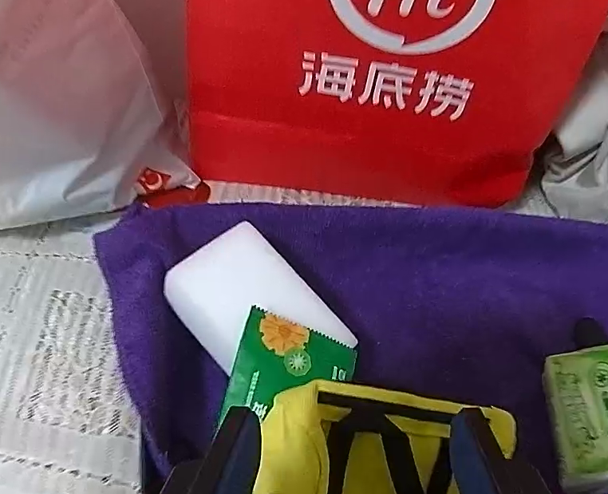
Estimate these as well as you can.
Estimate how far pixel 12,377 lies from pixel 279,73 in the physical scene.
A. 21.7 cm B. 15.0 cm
A.
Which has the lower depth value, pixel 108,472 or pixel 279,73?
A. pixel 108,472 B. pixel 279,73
A.
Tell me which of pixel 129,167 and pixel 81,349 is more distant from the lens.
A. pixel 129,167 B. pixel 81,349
A.
